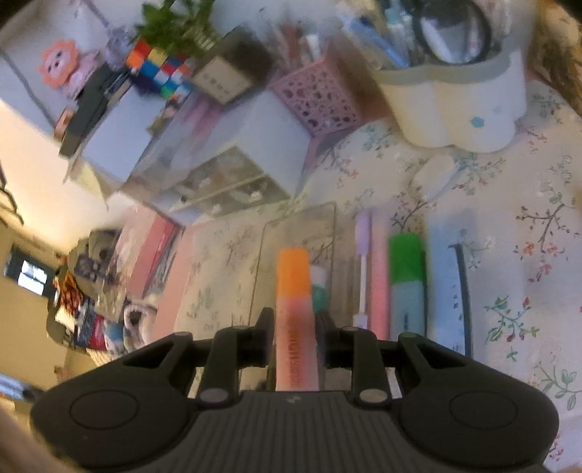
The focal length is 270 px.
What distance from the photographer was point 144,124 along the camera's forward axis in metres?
0.269

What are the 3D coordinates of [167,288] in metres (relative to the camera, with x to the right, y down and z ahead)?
(-0.201, 0.057, 0.395)

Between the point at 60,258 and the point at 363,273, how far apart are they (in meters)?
3.872

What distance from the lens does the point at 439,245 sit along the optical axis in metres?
0.181

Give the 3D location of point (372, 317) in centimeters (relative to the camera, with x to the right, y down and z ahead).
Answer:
(5.5, 4.6, 18.1)

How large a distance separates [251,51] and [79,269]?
25.14 inches

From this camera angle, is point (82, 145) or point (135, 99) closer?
point (82, 145)

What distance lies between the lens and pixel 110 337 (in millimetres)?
682

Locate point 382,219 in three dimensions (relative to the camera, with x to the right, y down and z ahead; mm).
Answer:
(75, -29, 221)

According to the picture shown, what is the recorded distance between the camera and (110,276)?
0.584 metres

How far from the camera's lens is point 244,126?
24.1cm

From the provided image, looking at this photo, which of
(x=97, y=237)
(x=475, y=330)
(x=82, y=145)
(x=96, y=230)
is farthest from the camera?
(x=96, y=230)

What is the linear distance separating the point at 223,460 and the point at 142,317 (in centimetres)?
76.5

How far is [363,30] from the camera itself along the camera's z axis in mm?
131

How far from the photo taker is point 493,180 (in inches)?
6.62

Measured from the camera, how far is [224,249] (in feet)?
1.098

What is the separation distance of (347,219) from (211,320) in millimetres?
186

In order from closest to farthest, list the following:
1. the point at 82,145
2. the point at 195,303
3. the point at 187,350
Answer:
the point at 187,350
the point at 82,145
the point at 195,303

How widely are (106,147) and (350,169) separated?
0.894ft

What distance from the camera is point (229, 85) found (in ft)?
0.835

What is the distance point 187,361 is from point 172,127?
0.858ft

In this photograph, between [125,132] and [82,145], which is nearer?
[82,145]

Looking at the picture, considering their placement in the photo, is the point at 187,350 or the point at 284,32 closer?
the point at 187,350
